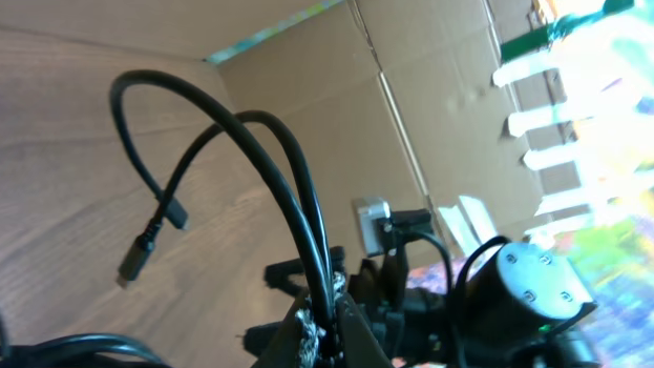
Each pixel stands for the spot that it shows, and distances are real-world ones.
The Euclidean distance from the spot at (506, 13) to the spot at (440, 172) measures 444 mm.
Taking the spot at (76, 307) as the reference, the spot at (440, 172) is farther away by 579 mm.
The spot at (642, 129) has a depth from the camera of 884 mm.
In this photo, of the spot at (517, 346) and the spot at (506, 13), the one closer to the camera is the spot at (517, 346).
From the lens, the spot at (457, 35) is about 893 mm away.
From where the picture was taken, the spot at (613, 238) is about 964 mm away.
